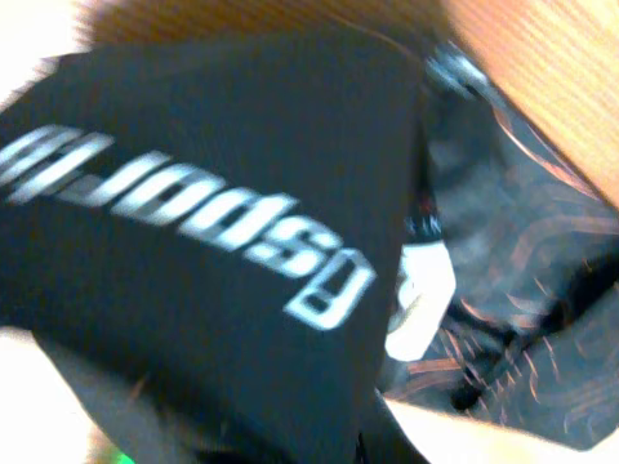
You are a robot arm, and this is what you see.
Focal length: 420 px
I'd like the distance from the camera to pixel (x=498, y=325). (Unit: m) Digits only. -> 0.262
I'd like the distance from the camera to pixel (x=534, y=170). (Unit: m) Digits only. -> 0.208
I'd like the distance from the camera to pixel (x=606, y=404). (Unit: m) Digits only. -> 0.314
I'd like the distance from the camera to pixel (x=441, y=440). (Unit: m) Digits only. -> 0.317
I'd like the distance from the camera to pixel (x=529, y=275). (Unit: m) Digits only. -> 0.245
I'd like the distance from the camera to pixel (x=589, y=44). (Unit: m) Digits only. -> 0.179
